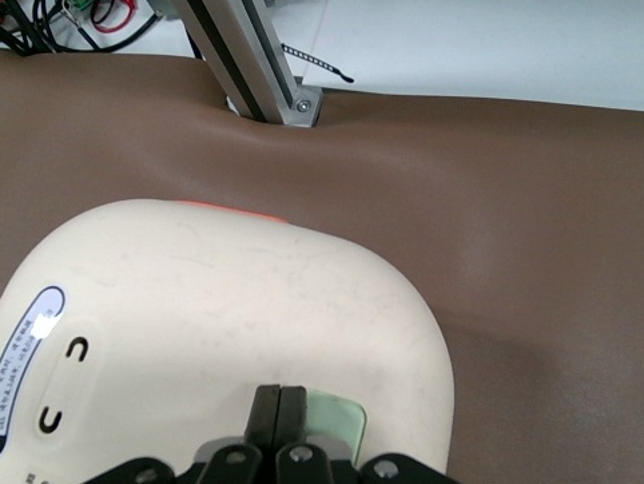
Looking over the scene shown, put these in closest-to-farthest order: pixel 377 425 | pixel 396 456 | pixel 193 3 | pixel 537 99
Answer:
pixel 396 456
pixel 377 425
pixel 193 3
pixel 537 99

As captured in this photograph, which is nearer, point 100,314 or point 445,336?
point 100,314

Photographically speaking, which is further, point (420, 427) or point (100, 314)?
point (100, 314)

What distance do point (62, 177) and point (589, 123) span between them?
1.425ft

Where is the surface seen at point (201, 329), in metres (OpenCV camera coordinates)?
(-0.041, 0.030, 0.176)

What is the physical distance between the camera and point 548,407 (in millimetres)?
323

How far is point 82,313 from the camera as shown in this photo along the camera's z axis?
0.18 meters

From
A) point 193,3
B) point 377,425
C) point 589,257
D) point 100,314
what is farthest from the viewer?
point 589,257

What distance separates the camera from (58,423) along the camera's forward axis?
176 mm

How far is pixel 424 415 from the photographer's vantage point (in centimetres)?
16.2

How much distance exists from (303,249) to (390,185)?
0.21 metres

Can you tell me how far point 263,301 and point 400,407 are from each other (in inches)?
2.21

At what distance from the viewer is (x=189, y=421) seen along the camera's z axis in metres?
0.17

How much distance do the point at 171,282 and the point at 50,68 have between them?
41.7 cm

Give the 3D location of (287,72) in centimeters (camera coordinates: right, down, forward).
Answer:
(-2.7, -13.2, 39.8)

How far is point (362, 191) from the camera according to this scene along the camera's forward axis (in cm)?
39.0

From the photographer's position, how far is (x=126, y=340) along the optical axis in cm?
18.0

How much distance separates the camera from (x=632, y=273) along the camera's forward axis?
0.34m

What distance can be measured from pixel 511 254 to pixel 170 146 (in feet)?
0.93

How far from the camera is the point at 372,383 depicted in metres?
0.16

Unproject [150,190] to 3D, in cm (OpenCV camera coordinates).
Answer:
(-14.3, -4.3, 42.7)

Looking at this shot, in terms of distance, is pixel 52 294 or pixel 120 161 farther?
pixel 120 161

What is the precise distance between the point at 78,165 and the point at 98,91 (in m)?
0.07
